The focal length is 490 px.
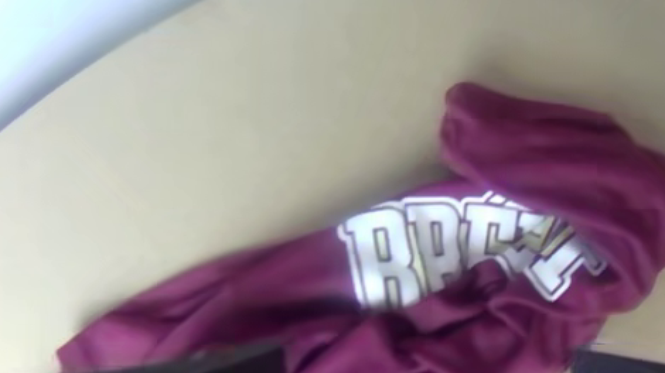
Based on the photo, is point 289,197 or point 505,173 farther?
point 289,197

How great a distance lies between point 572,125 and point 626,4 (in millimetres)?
216

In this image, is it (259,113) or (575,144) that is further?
(259,113)

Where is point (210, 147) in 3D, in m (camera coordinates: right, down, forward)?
(-0.098, -0.032, 0.383)

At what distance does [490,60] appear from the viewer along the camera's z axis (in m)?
0.397

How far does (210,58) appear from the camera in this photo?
16.44 inches

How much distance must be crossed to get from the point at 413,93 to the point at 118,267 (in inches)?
10.66

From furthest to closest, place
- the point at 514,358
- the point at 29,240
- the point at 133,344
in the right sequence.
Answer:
the point at 29,240 → the point at 133,344 → the point at 514,358

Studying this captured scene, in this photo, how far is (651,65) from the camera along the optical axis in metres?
0.389

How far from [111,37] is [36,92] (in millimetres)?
121

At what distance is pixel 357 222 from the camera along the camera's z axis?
12.43 inches

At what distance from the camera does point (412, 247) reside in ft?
1.006

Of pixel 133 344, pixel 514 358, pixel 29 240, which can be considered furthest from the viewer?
pixel 29 240

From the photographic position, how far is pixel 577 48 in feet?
1.308

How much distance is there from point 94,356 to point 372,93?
296 millimetres

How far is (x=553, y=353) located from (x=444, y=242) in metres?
0.102

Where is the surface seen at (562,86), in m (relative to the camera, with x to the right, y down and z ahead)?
(0.194, -0.091, 0.383)

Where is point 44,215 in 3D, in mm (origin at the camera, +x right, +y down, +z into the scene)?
(-255, 18, 375)

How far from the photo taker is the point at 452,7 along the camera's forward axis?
16.62 inches

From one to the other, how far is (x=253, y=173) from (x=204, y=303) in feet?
0.345

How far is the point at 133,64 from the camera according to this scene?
0.425m

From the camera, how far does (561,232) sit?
29.0cm

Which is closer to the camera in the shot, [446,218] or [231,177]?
[446,218]
